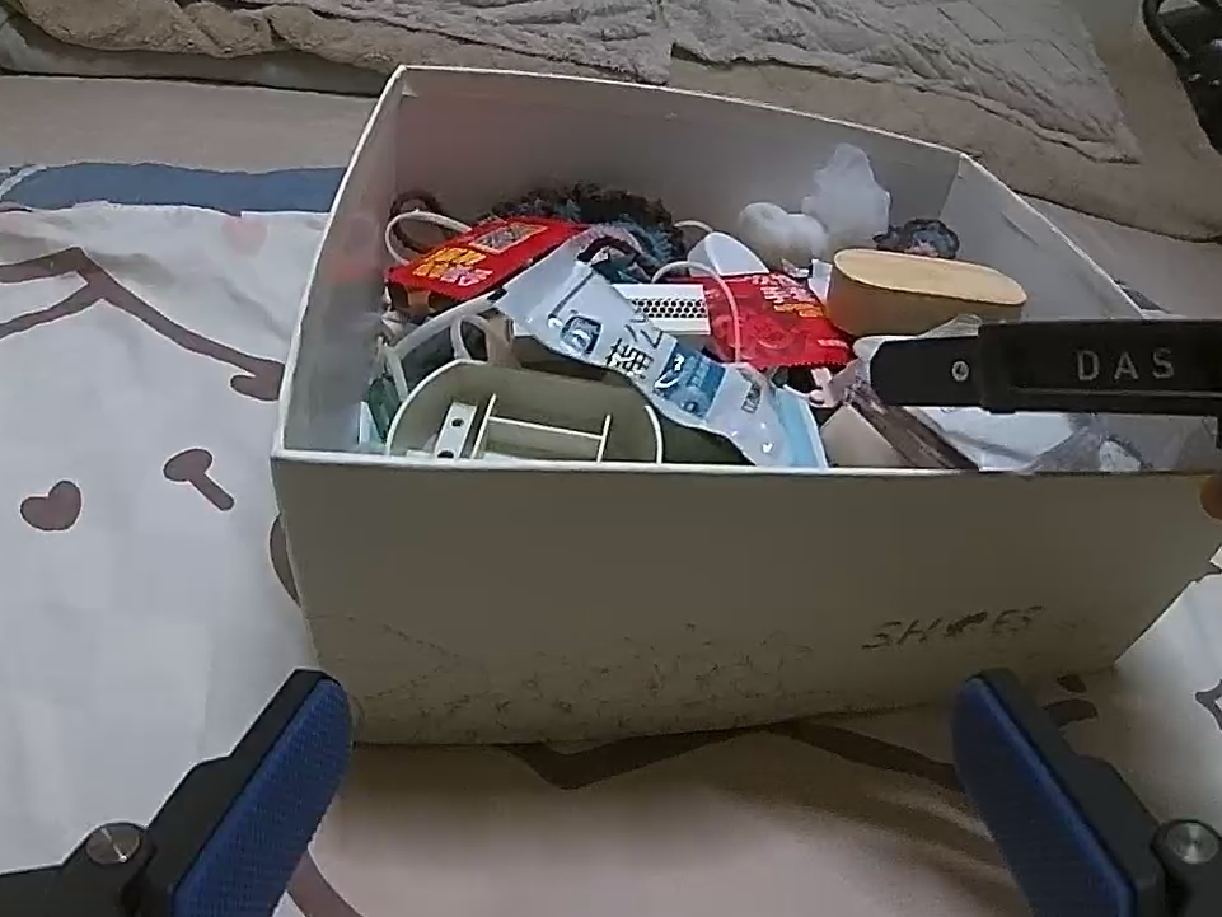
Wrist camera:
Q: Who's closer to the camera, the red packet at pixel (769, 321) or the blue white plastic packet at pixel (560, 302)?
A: blue white plastic packet
